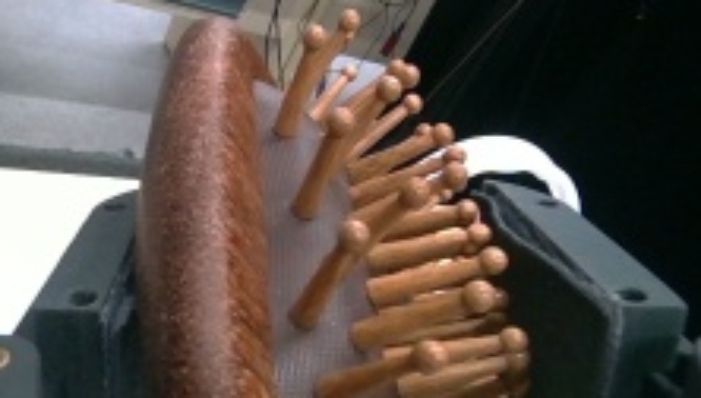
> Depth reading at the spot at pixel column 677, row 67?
Maybe 1.36 metres.
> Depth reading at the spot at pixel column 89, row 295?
Maybe 0.08 metres.
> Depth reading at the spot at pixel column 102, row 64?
Maybe 1.73 metres.
